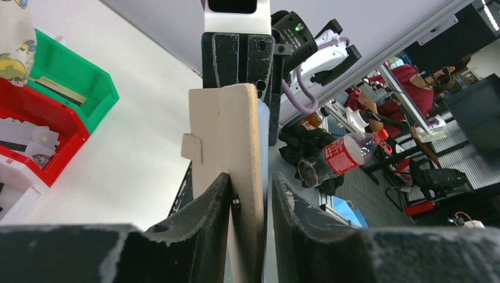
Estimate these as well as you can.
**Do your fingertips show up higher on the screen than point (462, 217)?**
Yes.

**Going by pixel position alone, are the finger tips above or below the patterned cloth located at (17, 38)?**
The finger tips appear below the patterned cloth located at (17, 38) in the picture.

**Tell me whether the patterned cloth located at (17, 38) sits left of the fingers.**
yes

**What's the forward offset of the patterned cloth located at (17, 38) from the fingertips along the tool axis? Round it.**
The patterned cloth located at (17, 38) is 22 cm ahead.

